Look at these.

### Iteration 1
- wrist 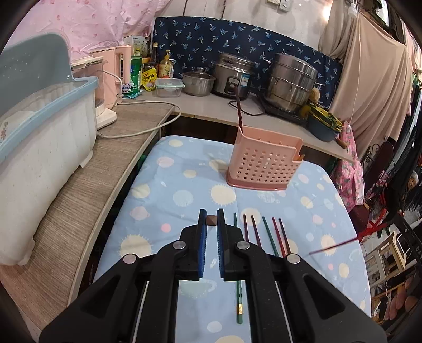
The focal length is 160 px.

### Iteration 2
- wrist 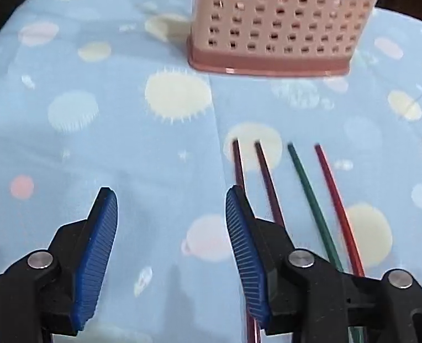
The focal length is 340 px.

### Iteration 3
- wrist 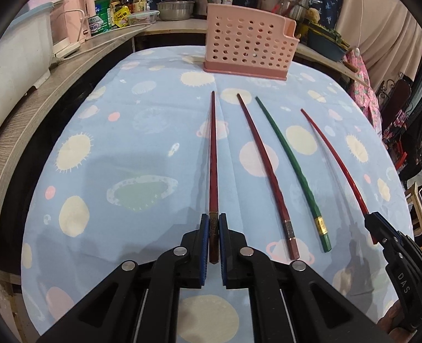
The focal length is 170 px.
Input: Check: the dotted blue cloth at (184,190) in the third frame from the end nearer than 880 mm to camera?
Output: Yes.
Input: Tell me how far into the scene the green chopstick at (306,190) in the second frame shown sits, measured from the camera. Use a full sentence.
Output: As far as I can tell, the green chopstick at (306,190) in the second frame shown is 266 mm from the camera.
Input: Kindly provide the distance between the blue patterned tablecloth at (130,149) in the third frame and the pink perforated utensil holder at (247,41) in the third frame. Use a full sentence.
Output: distance from the blue patterned tablecloth at (130,149) in the third frame to the pink perforated utensil holder at (247,41) in the third frame is roughly 276 mm
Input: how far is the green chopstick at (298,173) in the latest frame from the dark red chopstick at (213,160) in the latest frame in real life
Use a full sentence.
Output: The real-world distance between the dark red chopstick at (213,160) in the latest frame and the green chopstick at (298,173) in the latest frame is approximately 100 mm.
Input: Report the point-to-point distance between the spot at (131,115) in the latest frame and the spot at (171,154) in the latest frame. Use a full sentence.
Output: The spot at (131,115) in the latest frame and the spot at (171,154) in the latest frame sit about 97 mm from each other.
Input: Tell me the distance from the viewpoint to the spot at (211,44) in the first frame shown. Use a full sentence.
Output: From where the picture was taken, the spot at (211,44) in the first frame shown is about 875 mm away.
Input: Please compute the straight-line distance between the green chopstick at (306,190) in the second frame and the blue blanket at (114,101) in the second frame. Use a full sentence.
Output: In the real scene, the green chopstick at (306,190) in the second frame and the blue blanket at (114,101) in the second frame are separated by 183 mm, point to point.
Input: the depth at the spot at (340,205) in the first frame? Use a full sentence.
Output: The photo places the spot at (340,205) in the first frame at a depth of 432 mm.
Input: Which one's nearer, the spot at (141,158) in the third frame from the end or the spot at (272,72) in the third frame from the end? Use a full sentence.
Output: Of the spot at (272,72) in the third frame from the end and the spot at (141,158) in the third frame from the end, the one nearer the lens is the spot at (141,158) in the third frame from the end.
